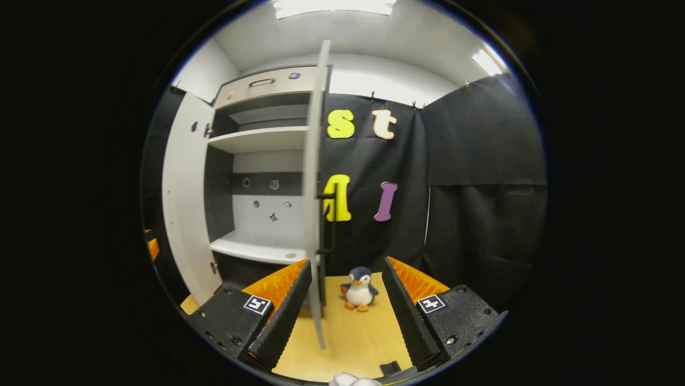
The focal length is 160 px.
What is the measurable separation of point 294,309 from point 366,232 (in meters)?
1.01

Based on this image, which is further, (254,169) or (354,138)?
(354,138)

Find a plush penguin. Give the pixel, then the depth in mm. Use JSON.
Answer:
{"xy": [359, 289], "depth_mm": 563}

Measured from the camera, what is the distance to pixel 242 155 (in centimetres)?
64.1

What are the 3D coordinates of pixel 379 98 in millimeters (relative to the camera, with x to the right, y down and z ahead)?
(278, -921, 924)

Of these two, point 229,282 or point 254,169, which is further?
point 254,169

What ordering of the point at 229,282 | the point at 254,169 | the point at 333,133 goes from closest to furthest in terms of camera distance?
the point at 229,282 < the point at 254,169 < the point at 333,133

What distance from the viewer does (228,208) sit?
2.177ft

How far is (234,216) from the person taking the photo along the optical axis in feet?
2.26

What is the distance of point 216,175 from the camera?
544 millimetres

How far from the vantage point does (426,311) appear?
5.7 centimetres

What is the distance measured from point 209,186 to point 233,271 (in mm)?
464

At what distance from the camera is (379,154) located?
0.99 metres

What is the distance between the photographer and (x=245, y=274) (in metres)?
0.57

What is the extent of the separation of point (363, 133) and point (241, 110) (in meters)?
0.77

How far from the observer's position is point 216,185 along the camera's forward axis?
55.5cm

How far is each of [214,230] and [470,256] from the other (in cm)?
142.3

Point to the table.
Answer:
(348, 338)

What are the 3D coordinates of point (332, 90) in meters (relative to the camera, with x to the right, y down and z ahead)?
(-0.075, -0.949, 0.870)
